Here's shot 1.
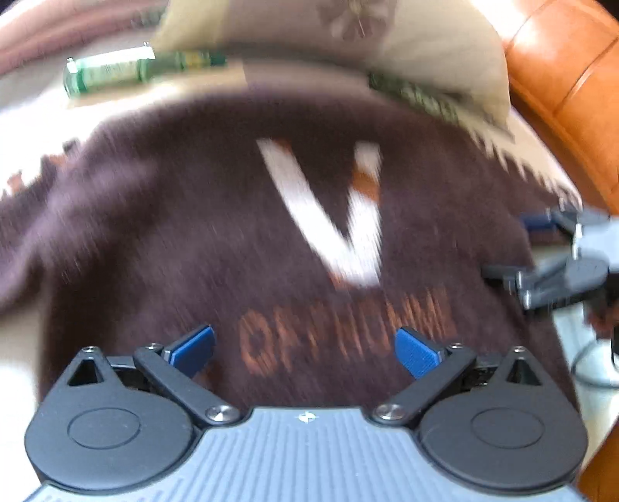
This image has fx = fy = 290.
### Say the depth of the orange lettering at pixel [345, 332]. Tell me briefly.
17.2 cm, roughly.

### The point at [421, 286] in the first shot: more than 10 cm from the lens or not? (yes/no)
Yes.

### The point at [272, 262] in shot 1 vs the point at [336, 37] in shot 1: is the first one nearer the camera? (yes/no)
Yes.

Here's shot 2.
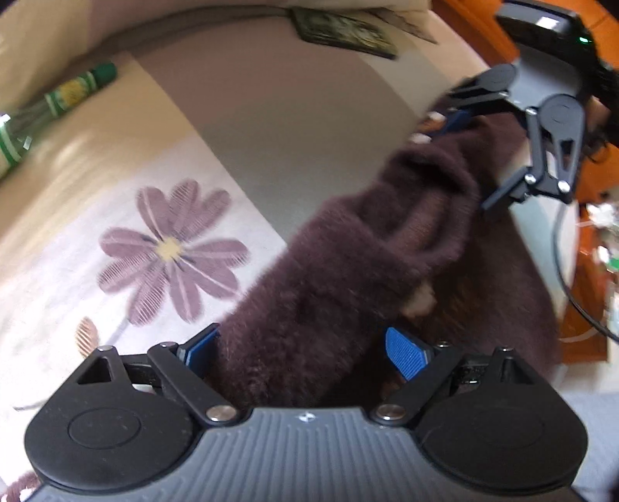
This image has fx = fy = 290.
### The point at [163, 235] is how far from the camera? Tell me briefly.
Around 15.4 cm.

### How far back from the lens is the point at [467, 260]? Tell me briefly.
Estimated at 23.5 cm.

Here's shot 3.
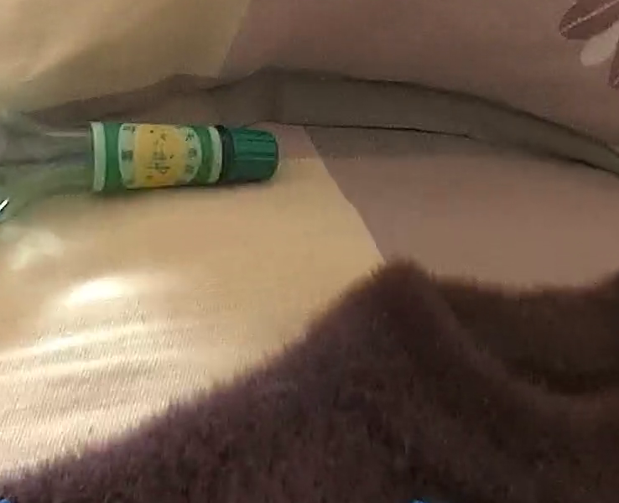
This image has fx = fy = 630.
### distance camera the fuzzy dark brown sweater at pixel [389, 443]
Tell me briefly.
14.9 cm, roughly.

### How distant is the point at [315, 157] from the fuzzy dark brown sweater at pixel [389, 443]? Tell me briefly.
~13.6 cm

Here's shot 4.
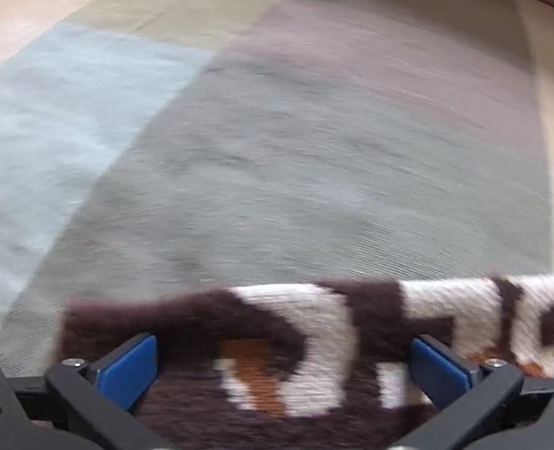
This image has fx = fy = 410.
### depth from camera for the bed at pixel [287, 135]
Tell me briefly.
That's 21.3 cm.

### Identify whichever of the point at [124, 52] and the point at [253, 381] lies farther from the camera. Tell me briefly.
The point at [124, 52] is the more distant one.

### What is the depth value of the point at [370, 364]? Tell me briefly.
It's 13.7 cm away.

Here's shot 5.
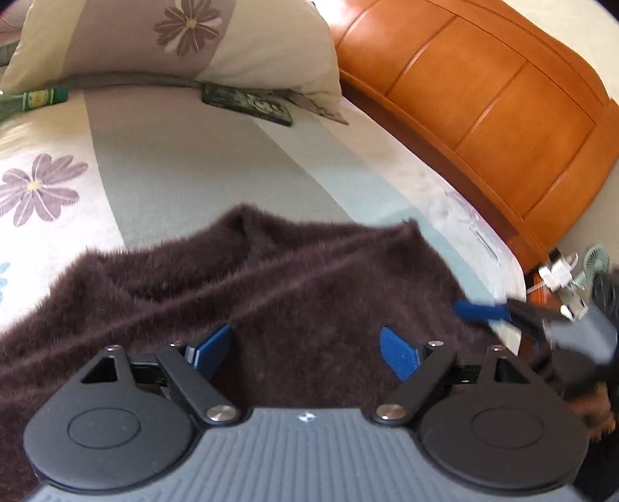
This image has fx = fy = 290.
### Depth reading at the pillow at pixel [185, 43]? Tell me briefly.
The camera is 31.8 cm from the pillow at pixel [185, 43].

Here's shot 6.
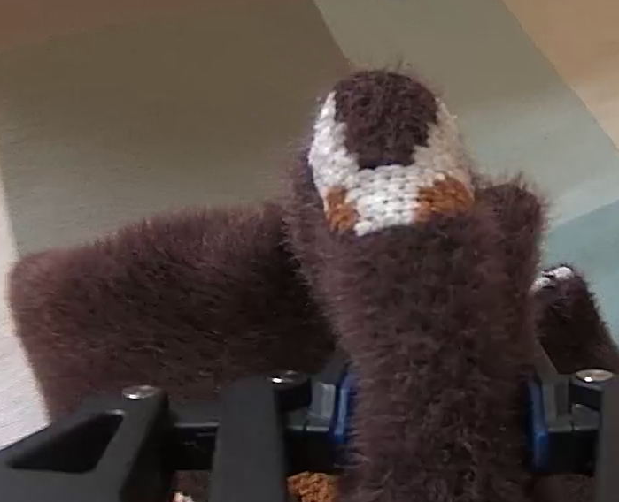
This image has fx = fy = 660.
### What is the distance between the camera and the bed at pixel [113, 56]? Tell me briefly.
I'd estimate 39.6 cm.

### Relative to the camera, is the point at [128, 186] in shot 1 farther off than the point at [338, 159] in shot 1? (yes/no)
No.

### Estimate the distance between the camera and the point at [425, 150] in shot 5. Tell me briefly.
Roughly 67.3 cm.

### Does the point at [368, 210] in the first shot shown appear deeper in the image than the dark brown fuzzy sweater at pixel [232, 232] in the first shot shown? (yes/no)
Yes.

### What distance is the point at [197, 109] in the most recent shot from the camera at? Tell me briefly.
About 39.0 cm from the camera.

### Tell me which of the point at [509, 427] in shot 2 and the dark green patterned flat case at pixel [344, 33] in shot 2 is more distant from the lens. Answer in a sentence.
The dark green patterned flat case at pixel [344, 33] in shot 2 sits farther back.

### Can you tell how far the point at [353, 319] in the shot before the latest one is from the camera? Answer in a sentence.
The point at [353, 319] in the shot before the latest one sits about 20.8 cm away.

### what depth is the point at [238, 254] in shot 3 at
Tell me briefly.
It's about 20.2 cm away.

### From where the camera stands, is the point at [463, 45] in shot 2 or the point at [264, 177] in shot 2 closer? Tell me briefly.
The point at [264, 177] in shot 2 is the nearer one.

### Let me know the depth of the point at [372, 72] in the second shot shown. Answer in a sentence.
The point at [372, 72] in the second shot shown sits about 25.6 cm away.

